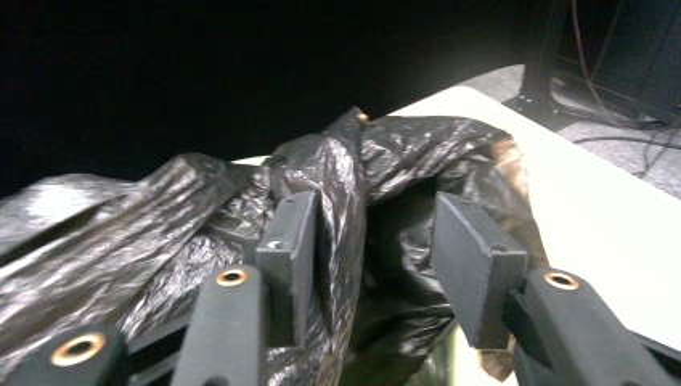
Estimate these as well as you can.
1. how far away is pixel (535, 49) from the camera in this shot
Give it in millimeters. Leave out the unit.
1338
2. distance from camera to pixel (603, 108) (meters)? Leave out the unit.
1.391
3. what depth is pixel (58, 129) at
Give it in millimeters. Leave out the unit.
900
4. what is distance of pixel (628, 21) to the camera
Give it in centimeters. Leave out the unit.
118.0
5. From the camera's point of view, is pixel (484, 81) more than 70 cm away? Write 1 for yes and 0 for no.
1
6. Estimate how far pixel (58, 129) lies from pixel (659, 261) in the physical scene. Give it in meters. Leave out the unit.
1.202
